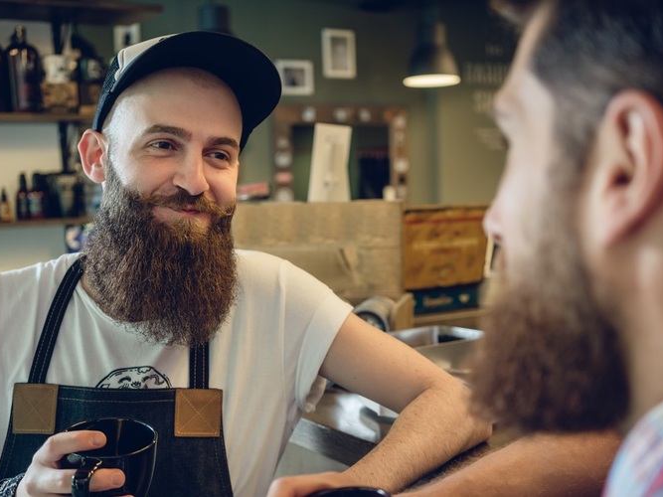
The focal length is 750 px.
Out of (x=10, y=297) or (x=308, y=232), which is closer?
(x=10, y=297)

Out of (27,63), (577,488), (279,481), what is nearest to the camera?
(279,481)

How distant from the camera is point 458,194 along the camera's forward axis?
7.81 m

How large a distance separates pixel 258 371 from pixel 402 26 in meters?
6.76

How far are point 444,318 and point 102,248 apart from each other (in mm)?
2355

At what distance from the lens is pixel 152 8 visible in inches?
151

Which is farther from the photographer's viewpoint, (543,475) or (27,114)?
(27,114)

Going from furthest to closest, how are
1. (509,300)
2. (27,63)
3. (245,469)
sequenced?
1. (27,63)
2. (245,469)
3. (509,300)

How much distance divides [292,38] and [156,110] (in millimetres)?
5789

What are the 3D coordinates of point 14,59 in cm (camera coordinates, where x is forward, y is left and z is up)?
(358, 151, 90)

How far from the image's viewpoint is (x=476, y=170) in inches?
312

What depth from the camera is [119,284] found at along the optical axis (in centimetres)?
144

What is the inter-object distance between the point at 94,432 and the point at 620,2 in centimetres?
77

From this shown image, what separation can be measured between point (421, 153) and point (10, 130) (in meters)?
4.68

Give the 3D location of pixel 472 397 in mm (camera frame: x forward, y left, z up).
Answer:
(685, -128, -135)

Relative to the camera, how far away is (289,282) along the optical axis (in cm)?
153

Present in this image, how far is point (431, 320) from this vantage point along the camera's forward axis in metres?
3.56

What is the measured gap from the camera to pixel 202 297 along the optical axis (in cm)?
142

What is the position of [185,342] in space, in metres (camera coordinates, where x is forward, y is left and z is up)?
(1.41, 0.27, -0.18)

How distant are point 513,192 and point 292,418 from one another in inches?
37.9

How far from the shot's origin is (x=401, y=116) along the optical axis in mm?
7519

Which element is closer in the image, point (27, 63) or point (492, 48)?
point (27, 63)

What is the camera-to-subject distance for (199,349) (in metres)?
1.41
